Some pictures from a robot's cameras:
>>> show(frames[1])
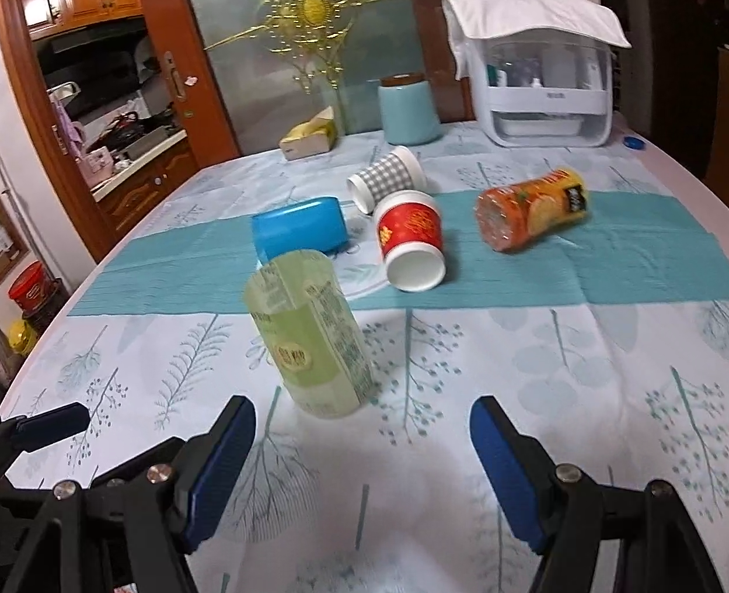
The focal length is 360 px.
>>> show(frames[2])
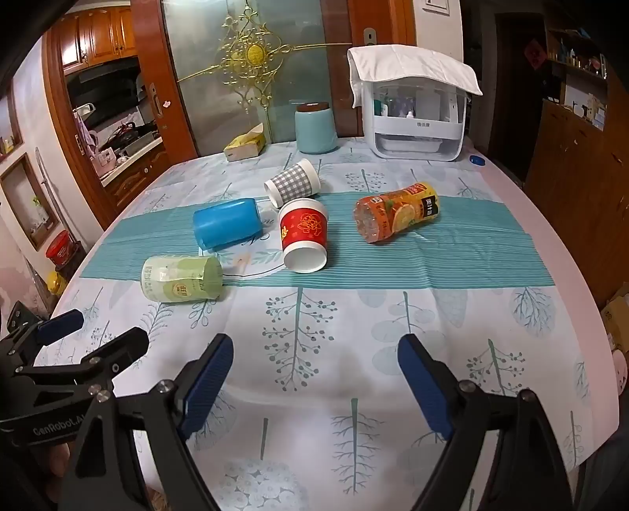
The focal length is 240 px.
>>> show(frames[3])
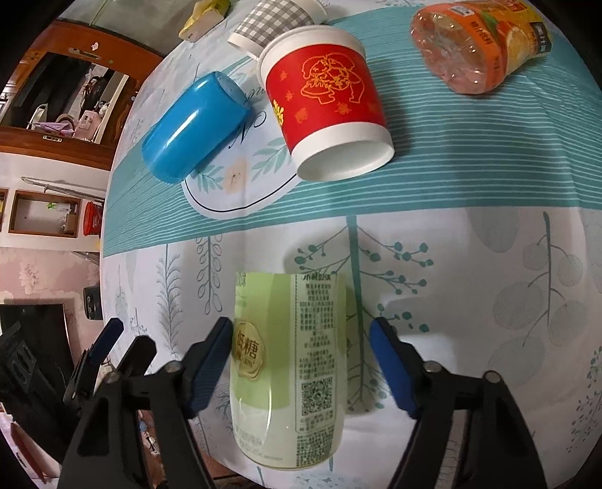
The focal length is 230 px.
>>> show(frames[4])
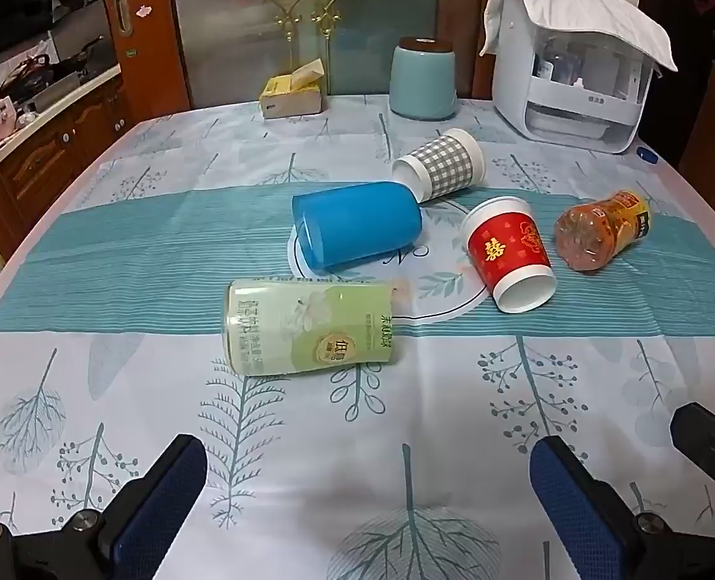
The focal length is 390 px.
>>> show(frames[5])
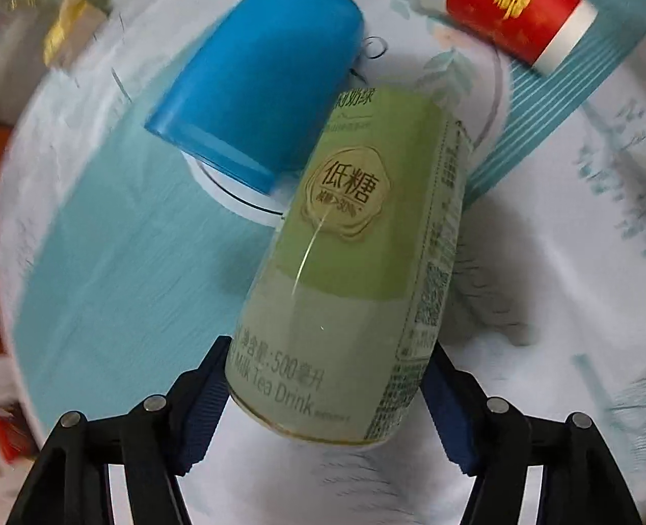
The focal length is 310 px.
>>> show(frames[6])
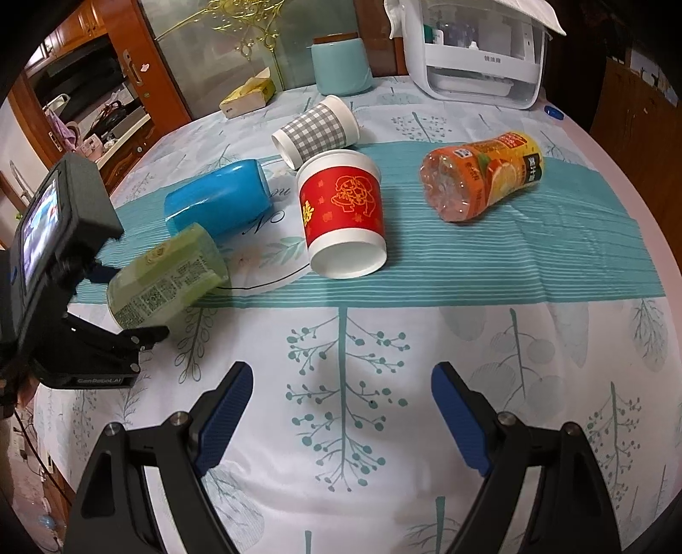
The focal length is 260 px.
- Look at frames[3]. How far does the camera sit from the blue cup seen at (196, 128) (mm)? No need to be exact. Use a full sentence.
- The distance between the lens and the blue cup seen at (196, 128) is 152 mm.
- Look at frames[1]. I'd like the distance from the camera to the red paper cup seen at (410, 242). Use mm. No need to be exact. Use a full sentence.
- The z-distance from the camera to the red paper cup seen at (410, 242) is 300 mm.
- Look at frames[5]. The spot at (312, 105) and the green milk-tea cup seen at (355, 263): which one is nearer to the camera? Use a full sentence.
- Weighing the spot at (312, 105) against the green milk-tea cup seen at (355, 263) for camera distance, the nearer is the green milk-tea cup seen at (355, 263).
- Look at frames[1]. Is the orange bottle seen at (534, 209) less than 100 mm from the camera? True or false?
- False
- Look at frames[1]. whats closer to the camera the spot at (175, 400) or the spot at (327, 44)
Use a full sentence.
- Between the spot at (175, 400) and the spot at (327, 44), the one more in the foreground is the spot at (175, 400).
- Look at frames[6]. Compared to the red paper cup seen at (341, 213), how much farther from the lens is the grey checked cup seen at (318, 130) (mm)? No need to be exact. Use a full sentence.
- The depth of the grey checked cup seen at (318, 130) minus the depth of the red paper cup seen at (341, 213) comes out to 83 mm.
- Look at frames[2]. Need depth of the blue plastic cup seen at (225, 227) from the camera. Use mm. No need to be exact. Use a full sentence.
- Measured from the camera, the blue plastic cup seen at (225, 227) is 335 mm away.
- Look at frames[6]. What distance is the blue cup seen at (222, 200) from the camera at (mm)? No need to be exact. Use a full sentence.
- The distance between the lens and the blue cup seen at (222, 200) is 208 mm.
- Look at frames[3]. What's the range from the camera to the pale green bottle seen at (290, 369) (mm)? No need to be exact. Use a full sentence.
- The pale green bottle seen at (290, 369) appears at a camera distance of 88 mm.
